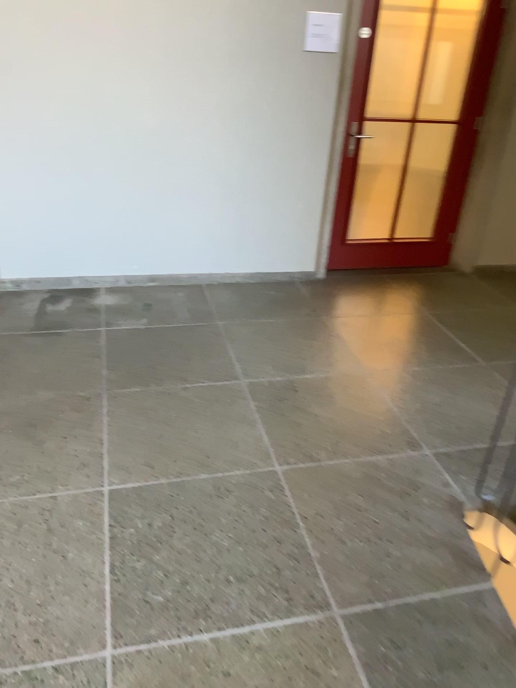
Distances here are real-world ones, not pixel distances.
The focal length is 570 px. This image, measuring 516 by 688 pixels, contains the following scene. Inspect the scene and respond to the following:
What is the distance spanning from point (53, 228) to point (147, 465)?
200 cm

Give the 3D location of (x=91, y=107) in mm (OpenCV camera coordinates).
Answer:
(-975, -1349, 3365)

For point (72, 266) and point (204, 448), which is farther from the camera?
point (72, 266)

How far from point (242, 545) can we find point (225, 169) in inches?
99.0

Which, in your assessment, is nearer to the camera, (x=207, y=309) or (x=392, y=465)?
(x=392, y=465)

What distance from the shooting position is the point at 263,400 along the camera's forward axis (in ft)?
9.14

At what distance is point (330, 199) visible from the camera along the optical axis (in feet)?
13.0

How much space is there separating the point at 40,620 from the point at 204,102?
292 cm

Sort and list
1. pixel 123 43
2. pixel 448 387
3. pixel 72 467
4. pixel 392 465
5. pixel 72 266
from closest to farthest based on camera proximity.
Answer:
pixel 72 467
pixel 392 465
pixel 448 387
pixel 123 43
pixel 72 266

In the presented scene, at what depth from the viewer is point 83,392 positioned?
9.00 feet

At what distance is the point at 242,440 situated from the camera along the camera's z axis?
2.50 metres

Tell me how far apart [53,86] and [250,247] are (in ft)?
5.13

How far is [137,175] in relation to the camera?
3605 millimetres

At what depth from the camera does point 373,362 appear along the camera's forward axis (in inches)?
125

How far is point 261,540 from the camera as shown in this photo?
2.02 m

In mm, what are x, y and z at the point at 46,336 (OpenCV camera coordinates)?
(-1195, -3, 3232)

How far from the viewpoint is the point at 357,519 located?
213 centimetres

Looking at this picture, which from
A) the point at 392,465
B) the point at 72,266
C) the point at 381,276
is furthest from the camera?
the point at 381,276

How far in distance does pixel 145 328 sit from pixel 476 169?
8.81 ft

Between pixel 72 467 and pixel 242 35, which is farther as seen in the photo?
pixel 242 35

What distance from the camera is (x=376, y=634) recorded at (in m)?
1.72

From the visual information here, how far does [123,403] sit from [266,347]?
36.7 inches

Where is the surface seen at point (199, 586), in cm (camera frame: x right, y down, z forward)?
(-19, 80, 183)
